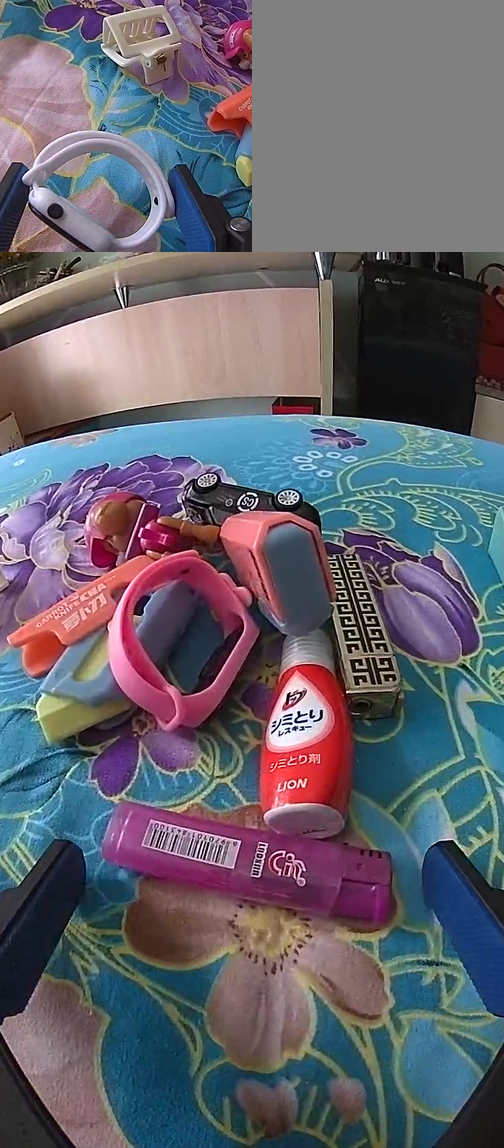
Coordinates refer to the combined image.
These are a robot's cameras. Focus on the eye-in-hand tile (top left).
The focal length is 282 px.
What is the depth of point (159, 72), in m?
0.196
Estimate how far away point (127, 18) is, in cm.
19.3
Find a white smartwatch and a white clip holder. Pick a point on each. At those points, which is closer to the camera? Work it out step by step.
White smartwatch: pixel (105, 197), depth ≈ 14.7 cm
White clip holder: pixel (139, 39), depth ≈ 19.1 cm
Depths: 14.7 < 19.1
Answer: white smartwatch
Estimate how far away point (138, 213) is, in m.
0.144
